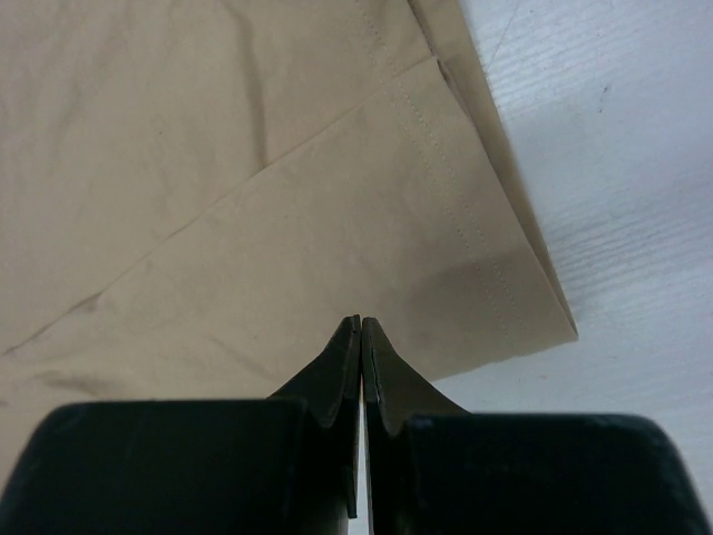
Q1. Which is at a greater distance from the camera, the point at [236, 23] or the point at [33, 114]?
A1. point at [33, 114]

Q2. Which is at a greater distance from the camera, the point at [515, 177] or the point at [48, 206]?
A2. point at [48, 206]

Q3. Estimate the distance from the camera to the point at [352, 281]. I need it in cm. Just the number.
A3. 19.6

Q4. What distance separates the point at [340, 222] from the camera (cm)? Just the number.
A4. 18.9

